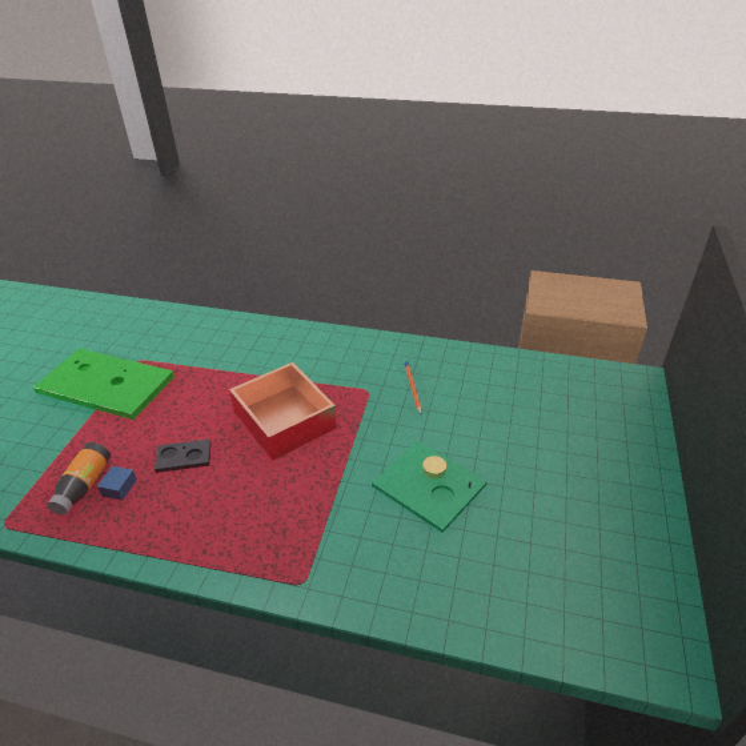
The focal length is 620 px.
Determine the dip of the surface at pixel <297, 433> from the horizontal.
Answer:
around 90 deg
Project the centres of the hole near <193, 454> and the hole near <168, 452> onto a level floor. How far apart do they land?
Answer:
around 4 cm
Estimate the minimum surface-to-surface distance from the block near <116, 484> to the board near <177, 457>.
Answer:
around 3 cm
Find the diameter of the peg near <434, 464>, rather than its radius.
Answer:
around 4 cm
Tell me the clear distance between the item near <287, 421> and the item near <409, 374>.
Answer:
around 14 cm
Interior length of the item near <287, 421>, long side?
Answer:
around 13 cm
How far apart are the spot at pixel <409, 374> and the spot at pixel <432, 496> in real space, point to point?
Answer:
around 28 cm
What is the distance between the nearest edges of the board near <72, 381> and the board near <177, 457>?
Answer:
around 9 cm
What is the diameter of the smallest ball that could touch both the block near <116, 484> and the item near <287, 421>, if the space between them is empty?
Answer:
around 19 cm
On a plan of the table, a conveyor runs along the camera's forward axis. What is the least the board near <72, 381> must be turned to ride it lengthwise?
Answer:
around 69 deg
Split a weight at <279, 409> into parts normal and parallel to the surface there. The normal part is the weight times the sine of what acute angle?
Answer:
around 90 deg
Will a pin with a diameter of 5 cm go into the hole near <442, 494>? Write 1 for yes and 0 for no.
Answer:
0
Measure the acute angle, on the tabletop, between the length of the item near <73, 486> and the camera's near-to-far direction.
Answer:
around 11 deg
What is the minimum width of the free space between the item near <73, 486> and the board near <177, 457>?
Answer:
around 7 cm
